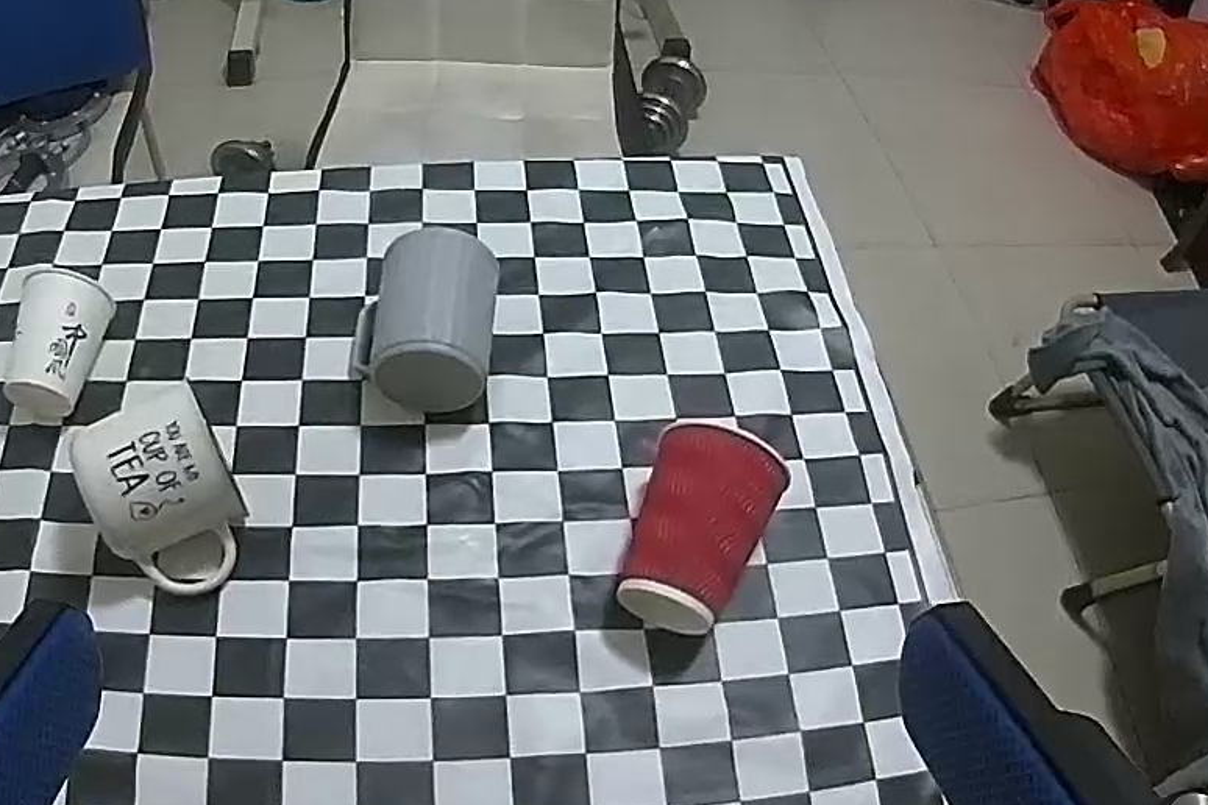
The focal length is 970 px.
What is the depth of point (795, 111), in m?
2.111
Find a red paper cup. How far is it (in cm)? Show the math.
Pixel: (699, 523)
Opposite edges: (638, 505), (754, 555)
Apparent size = √((754 - 638)² + (555 - 505)²) = 126 px
Actual size ≈ 7.7 cm
Depth = focal length × actual size / apparent size = 970 × 7.7 / 126 = 59.3 cm
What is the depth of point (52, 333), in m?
0.624
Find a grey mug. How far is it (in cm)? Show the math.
Pixel: (429, 315)
Opposite edges: (408, 411), (454, 226)
Apparent size = √((454 - 408)² + (411 - 226)²) = 191 px
Actual size ≈ 13.1 cm
Depth = focal length × actual size / apparent size = 970 × 13.1 / 191 = 66.5 cm
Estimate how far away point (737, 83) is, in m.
2.163
